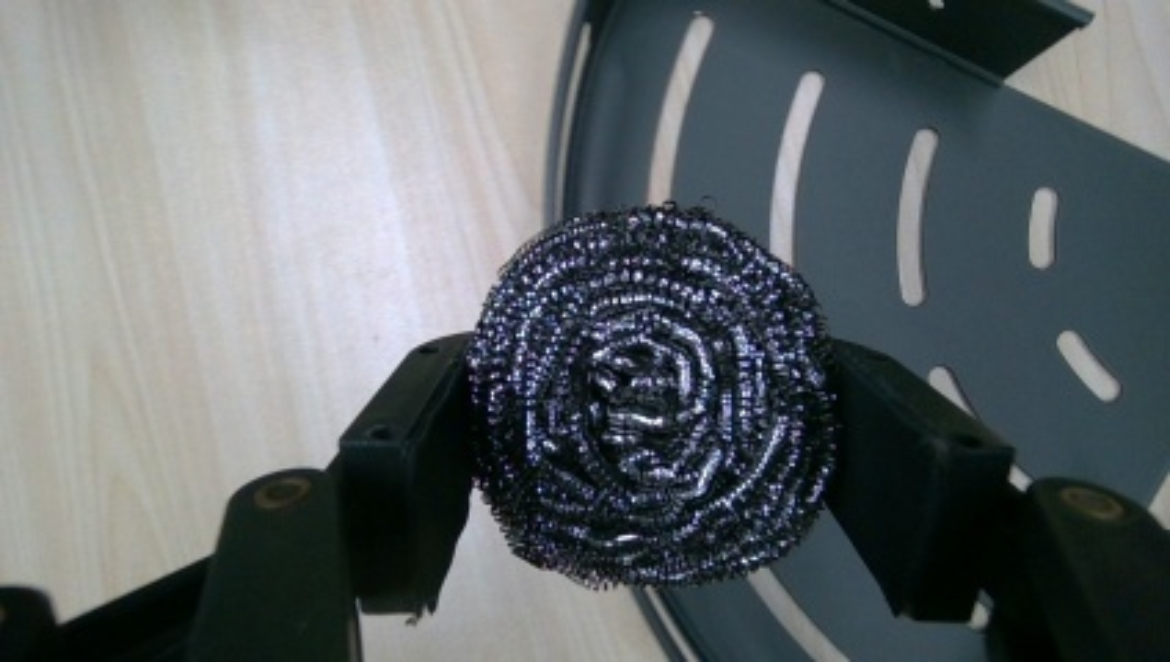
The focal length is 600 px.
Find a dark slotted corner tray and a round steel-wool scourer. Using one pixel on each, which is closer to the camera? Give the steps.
Dark slotted corner tray: at (911, 62), depth ≈ 19.3 cm
Round steel-wool scourer: at (647, 351), depth ≈ 8.1 cm
Depths: 8.1 < 19.3
Answer: round steel-wool scourer
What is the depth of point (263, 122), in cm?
21.0
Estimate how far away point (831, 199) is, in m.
0.195
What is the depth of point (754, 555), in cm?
8.4
